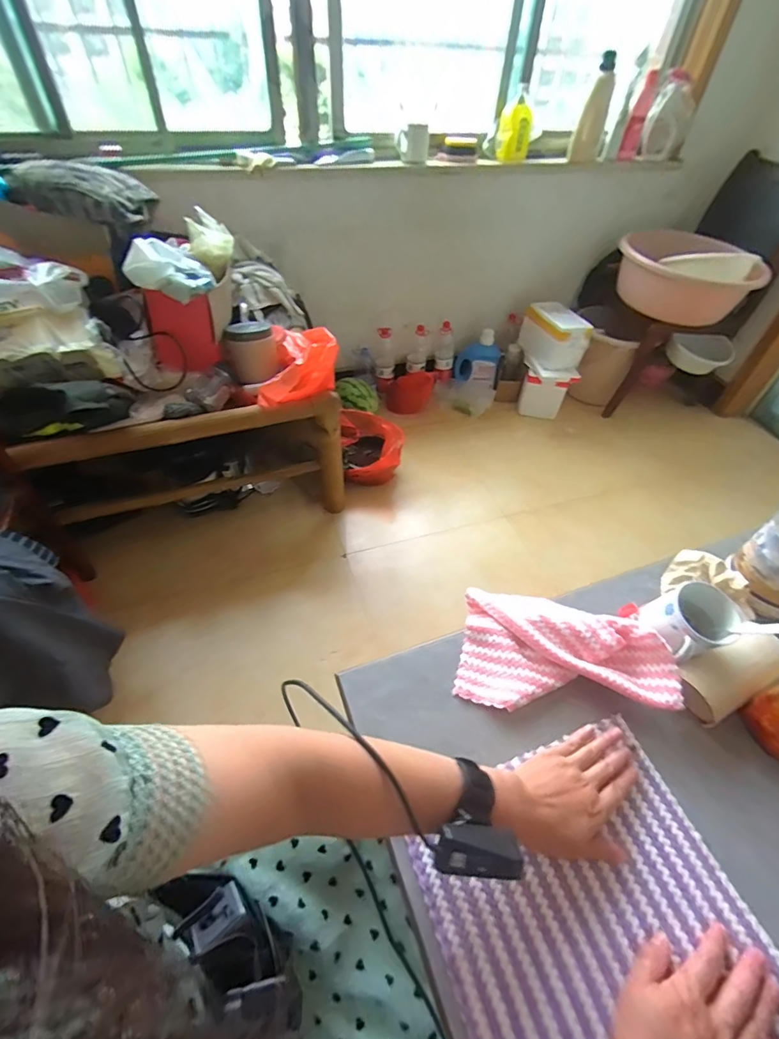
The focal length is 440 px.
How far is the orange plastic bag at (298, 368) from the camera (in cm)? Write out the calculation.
Edges: (257, 388), (334, 388)
True span ≈ 21.0 cm
Span in pixels = 334 - 257 = 77 px
Distance = focal length · true span / span in pixels = 440 · 21.0 / 77 = 120.0 cm
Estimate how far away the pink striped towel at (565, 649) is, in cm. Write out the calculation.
Edges: (461, 646), (680, 676)
True span ≈ 27.6 cm
Span in pixels = √((680 - 461)² + (676 - 646)²) = 221 px
Distance = focal length · true span / span in pixels = 440 · 27.6 / 221 = 55.0 cm
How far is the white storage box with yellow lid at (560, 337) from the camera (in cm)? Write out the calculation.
Edges: (518, 336), (591, 336)
True span ≈ 28.5 cm
Span in pixels = 591 - 518 = 73 px
Distance = focal length · true span / span in pixels = 440 · 28.5 / 73 = 171.8 cm
